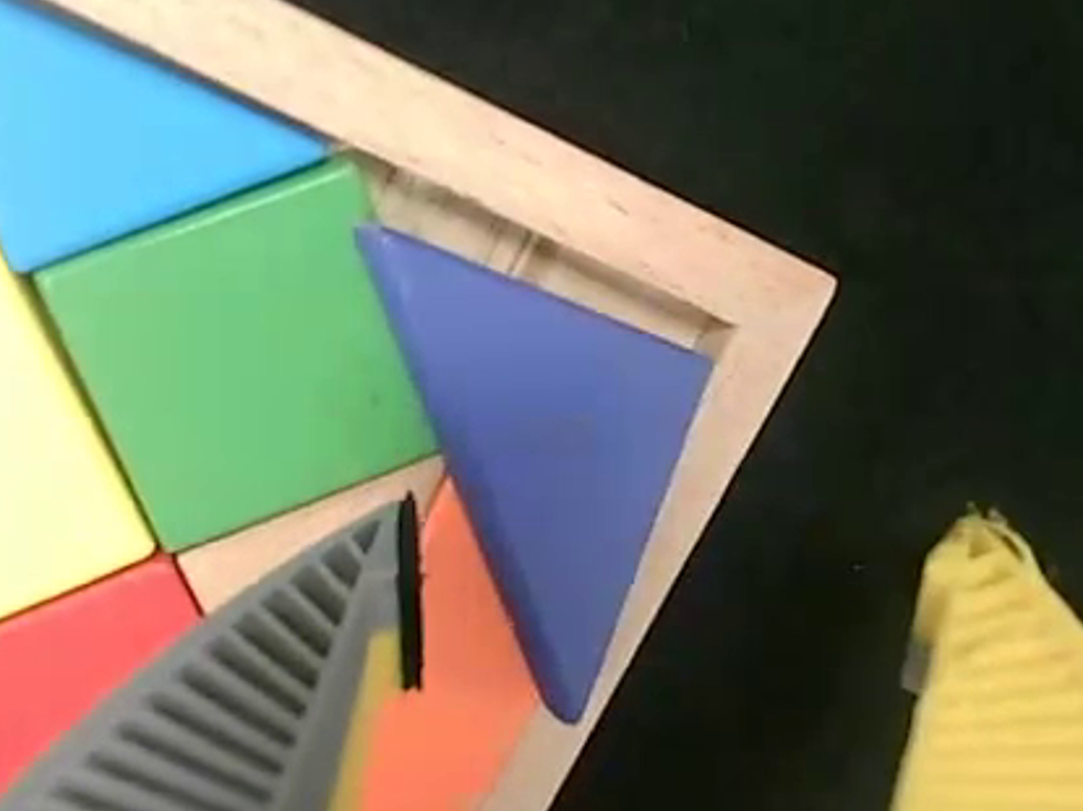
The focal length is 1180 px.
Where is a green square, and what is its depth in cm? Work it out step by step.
Pixel: (225, 350)
Edges: (192, 215), (300, 503)
Apparent span = √((300 − 192)² + (503 − 215)²) = 308 px
Real span ≈ 3.5 cm
Depth = focal length × real span / apparent span = 1180 × 3.5 / 308 = 13.4 cm
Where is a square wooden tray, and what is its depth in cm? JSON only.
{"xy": [771, 309], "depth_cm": 13.8}
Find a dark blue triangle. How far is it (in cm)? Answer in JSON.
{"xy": [549, 439], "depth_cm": 13.9}
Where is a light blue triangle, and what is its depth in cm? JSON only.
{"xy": [69, 116], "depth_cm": 11.7}
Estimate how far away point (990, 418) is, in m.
0.15
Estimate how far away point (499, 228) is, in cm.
13.1
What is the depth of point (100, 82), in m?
0.12
